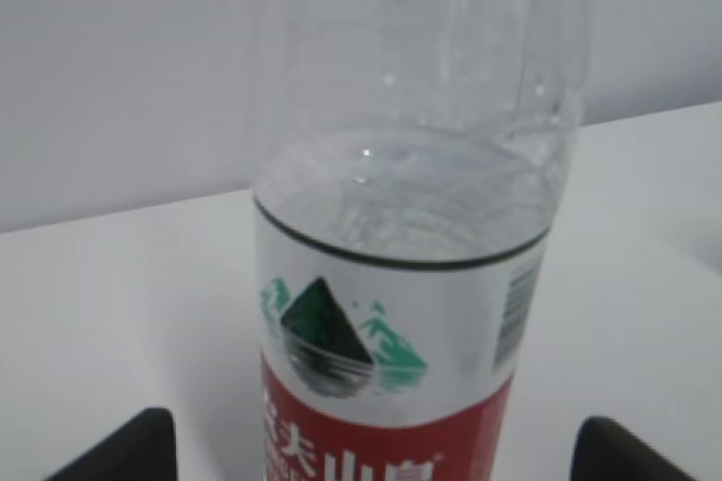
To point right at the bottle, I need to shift 0.3 cm to the right and 0.8 cm down.
